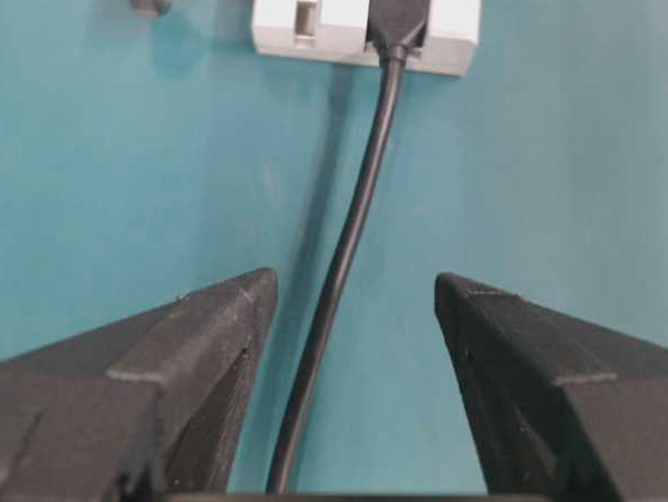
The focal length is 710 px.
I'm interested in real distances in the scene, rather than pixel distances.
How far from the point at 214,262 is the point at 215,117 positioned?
0.148 ft

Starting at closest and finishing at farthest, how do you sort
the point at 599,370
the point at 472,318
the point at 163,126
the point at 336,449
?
the point at 599,370
the point at 472,318
the point at 336,449
the point at 163,126

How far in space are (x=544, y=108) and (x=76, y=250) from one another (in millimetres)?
148

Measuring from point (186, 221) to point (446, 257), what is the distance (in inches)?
3.03

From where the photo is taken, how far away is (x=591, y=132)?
0.722 ft

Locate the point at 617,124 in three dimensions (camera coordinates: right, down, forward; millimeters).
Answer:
(88, -39, 221)

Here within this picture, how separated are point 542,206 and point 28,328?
15.2 cm

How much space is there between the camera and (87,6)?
223 mm

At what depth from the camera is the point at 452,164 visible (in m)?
0.215

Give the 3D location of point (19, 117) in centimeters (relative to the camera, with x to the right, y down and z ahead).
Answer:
(-9.4, -4.0, 21.1)

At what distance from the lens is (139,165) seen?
0.692 ft

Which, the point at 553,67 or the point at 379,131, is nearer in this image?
the point at 379,131

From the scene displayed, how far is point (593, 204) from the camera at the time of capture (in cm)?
21.4

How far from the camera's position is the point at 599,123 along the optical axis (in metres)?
0.221

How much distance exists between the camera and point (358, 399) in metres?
0.195

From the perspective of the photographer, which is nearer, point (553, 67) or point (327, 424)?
point (327, 424)

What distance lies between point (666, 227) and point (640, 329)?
0.110 feet

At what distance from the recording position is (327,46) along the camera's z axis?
0.201 meters

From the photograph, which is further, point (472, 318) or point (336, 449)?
point (336, 449)

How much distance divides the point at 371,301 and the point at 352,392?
26 millimetres

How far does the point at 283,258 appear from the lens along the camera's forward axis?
0.682 ft

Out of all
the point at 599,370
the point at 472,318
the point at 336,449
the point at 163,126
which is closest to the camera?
the point at 599,370

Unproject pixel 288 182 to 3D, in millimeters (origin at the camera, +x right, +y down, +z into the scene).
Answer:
(-14, -21, 213)
